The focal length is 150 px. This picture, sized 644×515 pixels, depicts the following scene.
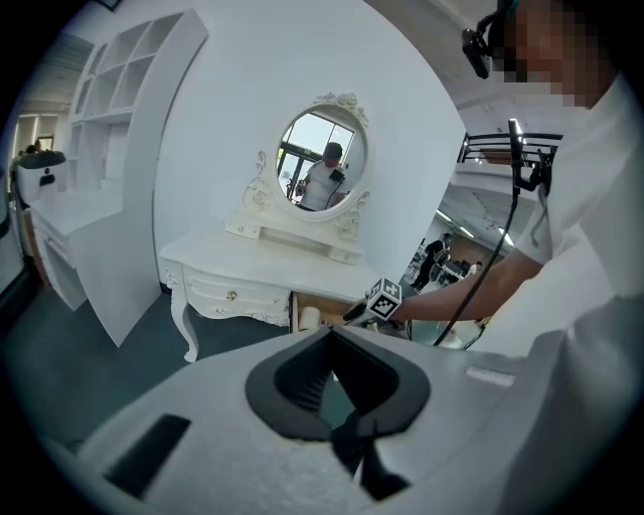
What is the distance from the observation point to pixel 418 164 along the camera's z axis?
0.786 m

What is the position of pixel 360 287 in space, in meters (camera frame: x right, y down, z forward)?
(0.166, 0.143, 0.678)

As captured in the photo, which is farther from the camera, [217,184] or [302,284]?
[217,184]

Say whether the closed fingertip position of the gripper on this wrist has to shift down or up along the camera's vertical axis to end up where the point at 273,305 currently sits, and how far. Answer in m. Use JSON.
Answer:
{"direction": "down", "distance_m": 0.138}

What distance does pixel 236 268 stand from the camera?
1.564ft

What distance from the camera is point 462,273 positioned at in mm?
4040

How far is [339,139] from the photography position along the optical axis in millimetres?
706

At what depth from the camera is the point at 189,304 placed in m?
0.524

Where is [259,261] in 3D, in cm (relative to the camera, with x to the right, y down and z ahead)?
(-25.7, 1.9, 57.0)

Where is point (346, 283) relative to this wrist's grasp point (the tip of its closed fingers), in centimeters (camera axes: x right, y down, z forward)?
(9.1, 6.8, 55.7)

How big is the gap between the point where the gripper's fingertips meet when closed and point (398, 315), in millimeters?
335

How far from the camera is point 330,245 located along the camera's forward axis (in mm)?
841

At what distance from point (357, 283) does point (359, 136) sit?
79.5 centimetres

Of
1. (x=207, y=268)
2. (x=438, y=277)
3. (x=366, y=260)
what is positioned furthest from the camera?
(x=438, y=277)

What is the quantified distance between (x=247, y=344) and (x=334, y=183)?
125.1 centimetres

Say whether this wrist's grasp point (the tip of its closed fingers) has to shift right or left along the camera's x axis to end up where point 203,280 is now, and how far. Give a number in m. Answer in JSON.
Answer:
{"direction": "left", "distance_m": 0.414}

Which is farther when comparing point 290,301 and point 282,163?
point 282,163

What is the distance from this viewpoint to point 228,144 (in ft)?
1.914

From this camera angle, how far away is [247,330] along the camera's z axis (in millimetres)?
1063

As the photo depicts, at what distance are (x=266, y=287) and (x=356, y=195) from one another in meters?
0.674

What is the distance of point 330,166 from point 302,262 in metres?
0.546

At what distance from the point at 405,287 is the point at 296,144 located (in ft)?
11.799

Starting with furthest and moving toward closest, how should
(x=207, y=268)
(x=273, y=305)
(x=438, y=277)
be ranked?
1. (x=438, y=277)
2. (x=273, y=305)
3. (x=207, y=268)

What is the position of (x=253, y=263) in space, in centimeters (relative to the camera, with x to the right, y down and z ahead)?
(-26.9, 2.6, 54.1)

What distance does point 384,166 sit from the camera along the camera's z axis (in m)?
0.766

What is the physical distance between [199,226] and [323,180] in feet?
2.253

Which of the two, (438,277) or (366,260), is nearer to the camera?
(366,260)
